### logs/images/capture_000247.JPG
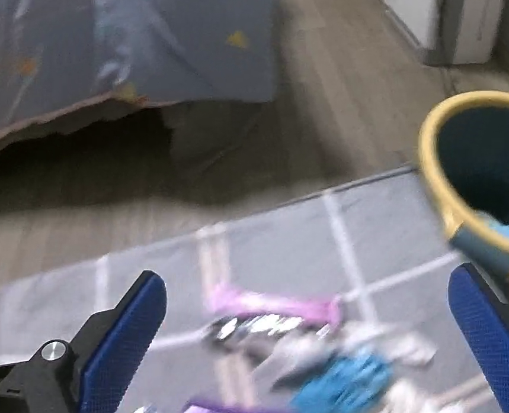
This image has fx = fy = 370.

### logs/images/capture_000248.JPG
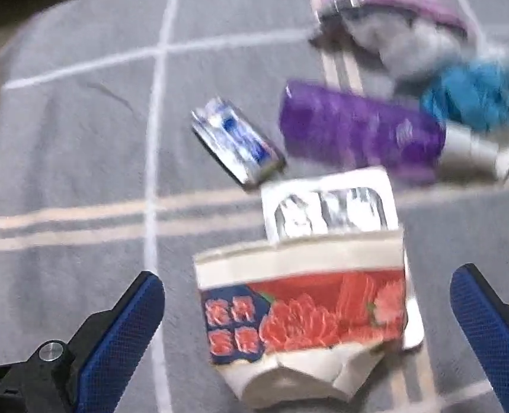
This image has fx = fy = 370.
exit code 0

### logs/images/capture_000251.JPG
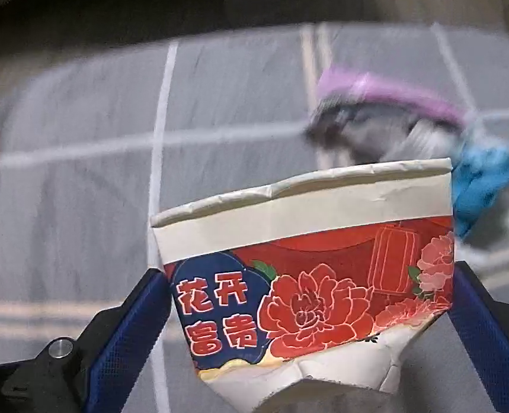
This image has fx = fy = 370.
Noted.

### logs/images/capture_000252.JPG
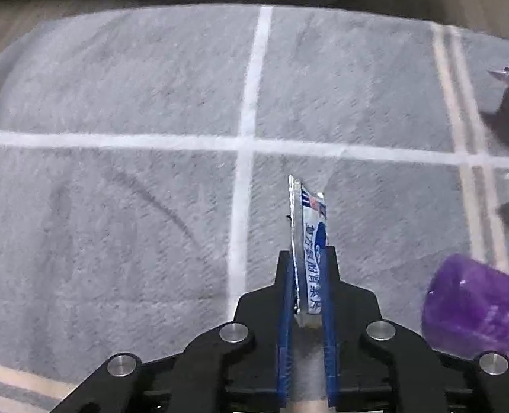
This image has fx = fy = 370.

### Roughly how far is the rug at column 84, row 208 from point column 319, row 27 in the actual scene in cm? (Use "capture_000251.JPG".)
The distance of the rug at column 84, row 208 from point column 319, row 27 is about 24.4 cm.

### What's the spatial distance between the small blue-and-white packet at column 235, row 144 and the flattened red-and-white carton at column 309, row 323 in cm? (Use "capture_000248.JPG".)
The actual distance between the small blue-and-white packet at column 235, row 144 and the flattened red-and-white carton at column 309, row 323 is close to 10.6 cm.

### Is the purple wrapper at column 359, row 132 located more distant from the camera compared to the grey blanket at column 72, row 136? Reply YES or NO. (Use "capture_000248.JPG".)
NO

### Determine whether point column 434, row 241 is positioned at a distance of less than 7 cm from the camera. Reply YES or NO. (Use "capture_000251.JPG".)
NO

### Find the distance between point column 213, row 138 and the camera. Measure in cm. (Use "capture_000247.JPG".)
The distance between the lens and point column 213, row 138 is 72.1 cm.

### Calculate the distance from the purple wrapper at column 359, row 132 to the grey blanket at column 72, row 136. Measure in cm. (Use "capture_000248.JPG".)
The real-world distance between the purple wrapper at column 359, row 132 and the grey blanket at column 72, row 136 is approximately 18.3 cm.

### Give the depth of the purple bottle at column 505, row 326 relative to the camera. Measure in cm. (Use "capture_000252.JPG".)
The distance between the lens and the purple bottle at column 505, row 326 is 11.4 cm.

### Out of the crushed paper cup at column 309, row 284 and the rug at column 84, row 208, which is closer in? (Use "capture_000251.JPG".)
In the comparison between the crushed paper cup at column 309, row 284 and the rug at column 84, row 208, the closer to the camera is the crushed paper cup.

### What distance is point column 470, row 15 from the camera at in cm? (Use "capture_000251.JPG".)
Looking through the camera, point column 470, row 15 is about 64.5 cm away.

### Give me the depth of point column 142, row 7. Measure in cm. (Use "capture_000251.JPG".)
The camera sees point column 142, row 7 at a depth of 67.0 cm.

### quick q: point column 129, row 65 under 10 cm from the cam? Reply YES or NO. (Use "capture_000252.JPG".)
NO

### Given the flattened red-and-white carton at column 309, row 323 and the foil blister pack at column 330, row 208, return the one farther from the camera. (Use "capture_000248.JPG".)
From the camera's viewpoint, the farther of the flattened red-and-white carton at column 309, row 323 and the foil blister pack at column 330, row 208 is the foil blister pack.

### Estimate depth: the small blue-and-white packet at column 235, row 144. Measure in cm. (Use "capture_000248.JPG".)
Looking through the camera, the small blue-and-white packet at column 235, row 144 is about 20.0 cm away.

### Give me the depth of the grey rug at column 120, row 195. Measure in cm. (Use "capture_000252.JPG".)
Along the camera's viewing axis, the grey rug at column 120, row 195 is 15.9 cm out.

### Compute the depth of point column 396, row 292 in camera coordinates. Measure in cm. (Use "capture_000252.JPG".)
In camera coordinates, point column 396, row 292 has a depth of 14.7 cm.

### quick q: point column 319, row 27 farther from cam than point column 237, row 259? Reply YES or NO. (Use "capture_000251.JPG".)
YES

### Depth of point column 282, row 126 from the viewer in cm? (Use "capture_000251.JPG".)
The estimated depth of point column 282, row 126 from the camera is 25.4 cm.

